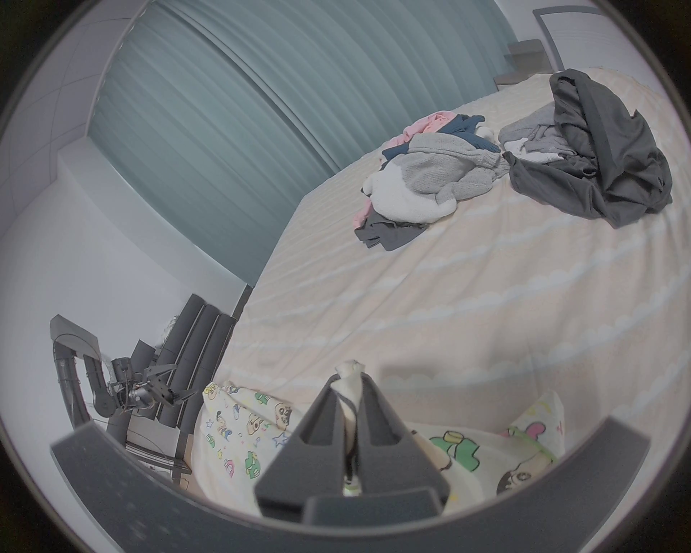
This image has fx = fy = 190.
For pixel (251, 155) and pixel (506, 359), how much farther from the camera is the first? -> 101.6 cm.
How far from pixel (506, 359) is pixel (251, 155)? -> 164.5 cm.
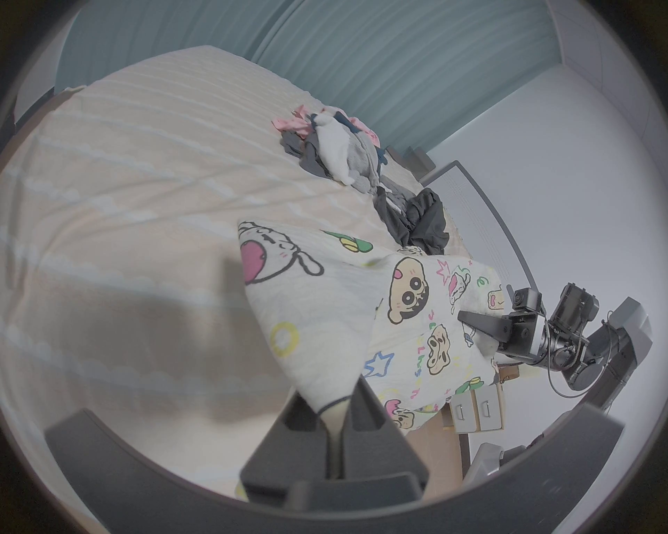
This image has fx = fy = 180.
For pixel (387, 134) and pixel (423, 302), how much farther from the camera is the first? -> 124.3 cm.
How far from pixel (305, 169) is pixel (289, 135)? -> 8.8 cm.
